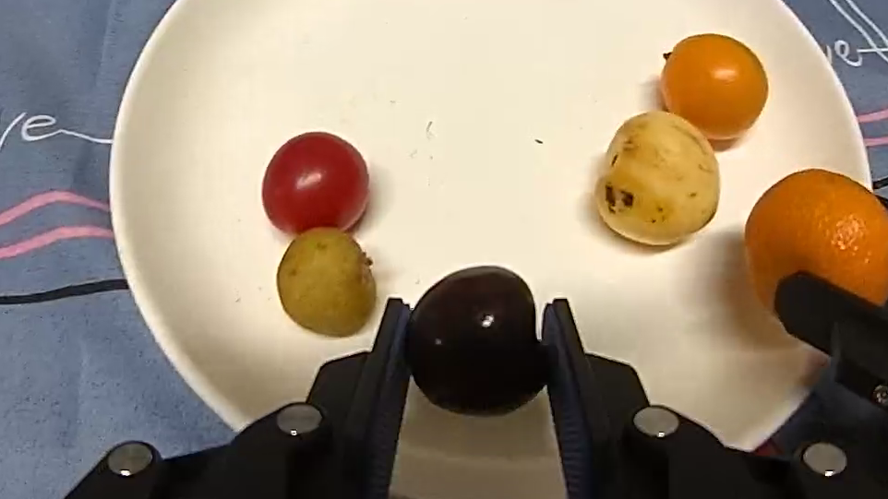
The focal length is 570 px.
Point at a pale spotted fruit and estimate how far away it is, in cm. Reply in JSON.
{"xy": [656, 177], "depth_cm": 15.0}
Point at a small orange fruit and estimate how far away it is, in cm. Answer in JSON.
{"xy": [714, 85], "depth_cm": 17.3}
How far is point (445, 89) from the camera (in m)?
0.20
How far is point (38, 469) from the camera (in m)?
0.12
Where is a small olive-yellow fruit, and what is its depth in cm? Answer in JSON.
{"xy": [324, 279], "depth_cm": 13.6}
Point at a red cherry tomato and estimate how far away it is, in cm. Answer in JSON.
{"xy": [314, 182], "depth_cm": 14.9}
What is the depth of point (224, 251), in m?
0.16
